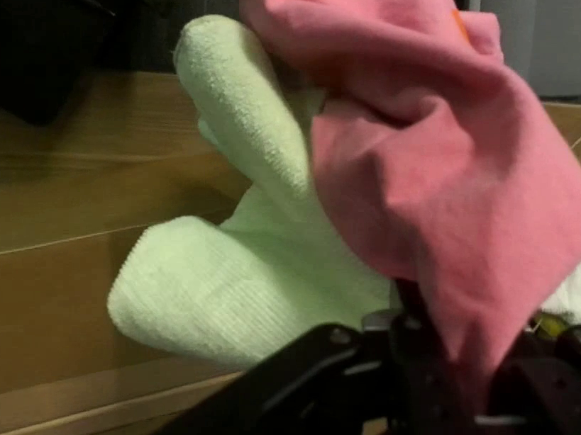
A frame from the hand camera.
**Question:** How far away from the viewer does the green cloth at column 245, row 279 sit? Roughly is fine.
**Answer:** Around 7 in.

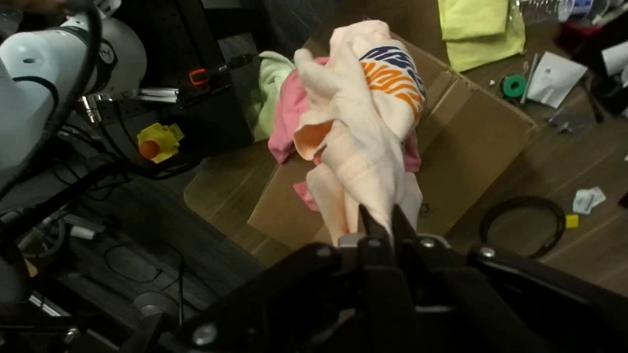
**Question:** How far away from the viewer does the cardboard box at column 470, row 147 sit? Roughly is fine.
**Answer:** Around 25 in.

